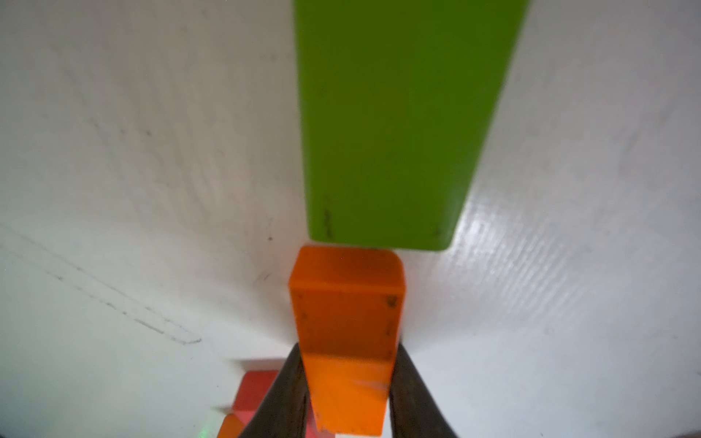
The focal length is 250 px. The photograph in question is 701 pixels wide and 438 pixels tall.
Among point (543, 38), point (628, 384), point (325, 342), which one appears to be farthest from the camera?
point (628, 384)

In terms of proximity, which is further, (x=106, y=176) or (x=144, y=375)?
(x=144, y=375)

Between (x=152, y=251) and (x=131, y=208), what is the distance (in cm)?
1.5

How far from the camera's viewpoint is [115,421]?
0.162 m

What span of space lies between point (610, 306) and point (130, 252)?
146 millimetres

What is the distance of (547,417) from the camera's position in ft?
0.370

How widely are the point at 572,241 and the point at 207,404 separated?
0.584ft

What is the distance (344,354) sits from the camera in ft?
0.246

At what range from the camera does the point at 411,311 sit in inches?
3.19

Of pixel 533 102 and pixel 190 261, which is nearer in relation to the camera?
pixel 533 102

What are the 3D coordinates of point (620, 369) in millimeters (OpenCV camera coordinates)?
(99, 51, 89)

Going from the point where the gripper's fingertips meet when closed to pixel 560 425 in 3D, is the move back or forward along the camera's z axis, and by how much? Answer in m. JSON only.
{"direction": "forward", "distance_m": 0.021}

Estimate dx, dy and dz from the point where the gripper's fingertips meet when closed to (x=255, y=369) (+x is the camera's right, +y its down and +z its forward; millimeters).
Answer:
(-42, 13, 14)

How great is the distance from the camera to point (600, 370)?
90 mm

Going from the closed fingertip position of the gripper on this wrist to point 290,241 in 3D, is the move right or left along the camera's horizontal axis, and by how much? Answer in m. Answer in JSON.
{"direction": "left", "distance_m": 0.017}

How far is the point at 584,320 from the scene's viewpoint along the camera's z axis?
0.252 feet

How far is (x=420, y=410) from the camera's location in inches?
2.49

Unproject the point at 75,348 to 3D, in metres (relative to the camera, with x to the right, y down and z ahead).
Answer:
(-0.125, 0.055, 0.111)

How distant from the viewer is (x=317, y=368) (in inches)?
3.15

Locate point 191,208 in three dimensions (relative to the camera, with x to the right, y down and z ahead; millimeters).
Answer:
(-42, -3, 65)

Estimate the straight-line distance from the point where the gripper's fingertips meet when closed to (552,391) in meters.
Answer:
0.085

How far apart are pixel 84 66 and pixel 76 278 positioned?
0.240 ft

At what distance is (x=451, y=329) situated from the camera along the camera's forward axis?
8.4cm

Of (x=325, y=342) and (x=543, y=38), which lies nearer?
(x=543, y=38)

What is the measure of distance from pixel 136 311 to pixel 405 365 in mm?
100

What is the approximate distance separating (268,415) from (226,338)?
0.046 metres

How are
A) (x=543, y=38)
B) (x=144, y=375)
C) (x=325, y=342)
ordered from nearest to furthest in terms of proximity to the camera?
(x=543, y=38)
(x=325, y=342)
(x=144, y=375)
